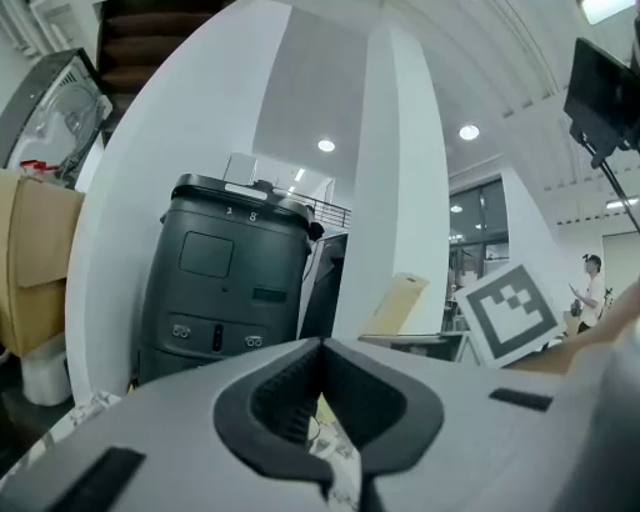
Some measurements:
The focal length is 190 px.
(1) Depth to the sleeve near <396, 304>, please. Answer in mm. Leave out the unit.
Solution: 211
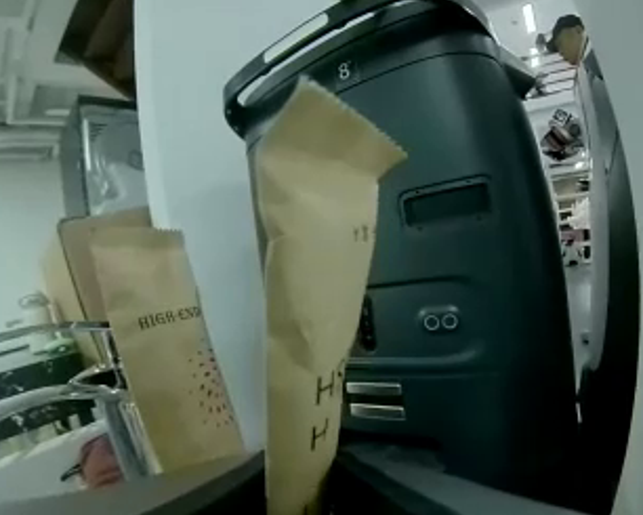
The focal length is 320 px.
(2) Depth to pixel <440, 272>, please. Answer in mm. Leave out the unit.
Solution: 420
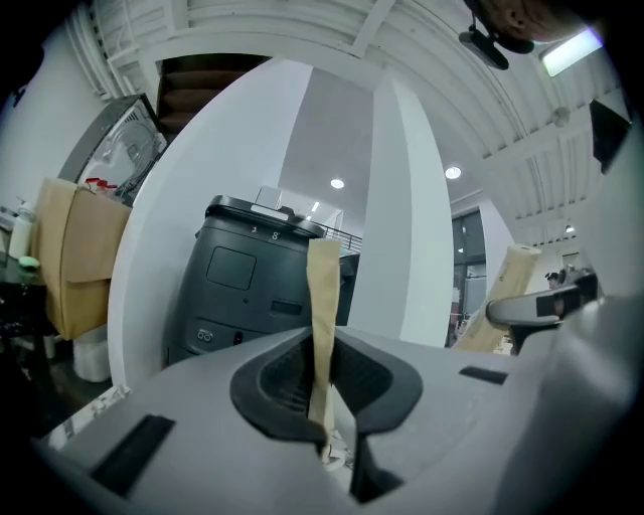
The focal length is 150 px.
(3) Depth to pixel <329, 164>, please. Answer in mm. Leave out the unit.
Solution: 4342
